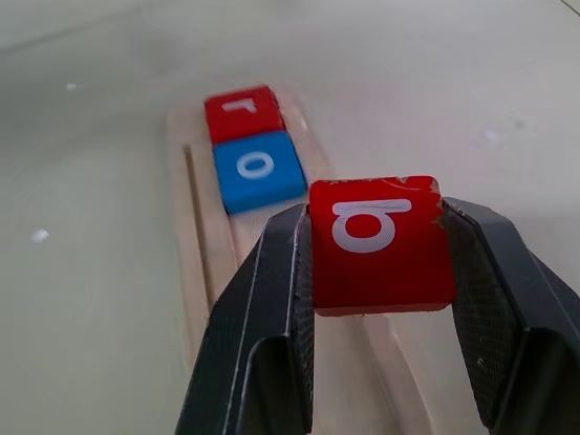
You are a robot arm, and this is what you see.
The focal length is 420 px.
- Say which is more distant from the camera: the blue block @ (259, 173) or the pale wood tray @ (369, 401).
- the blue block
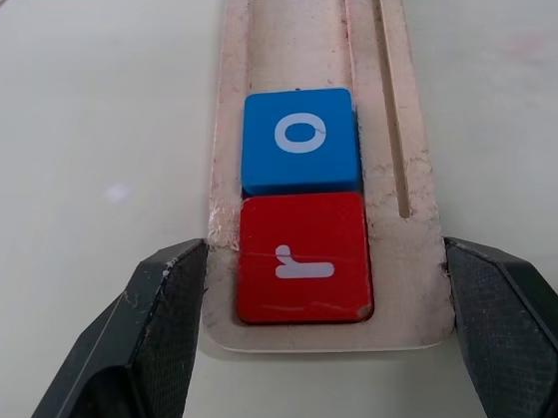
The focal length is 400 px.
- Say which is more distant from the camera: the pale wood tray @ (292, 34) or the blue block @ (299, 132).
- the pale wood tray
